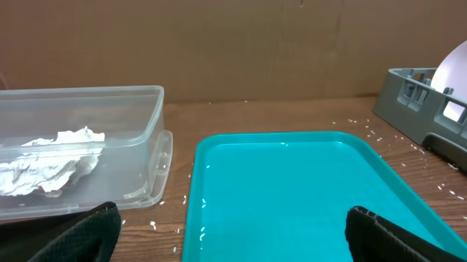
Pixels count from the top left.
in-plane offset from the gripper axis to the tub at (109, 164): left 6 in / down 3 in
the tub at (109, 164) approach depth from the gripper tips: 6 in
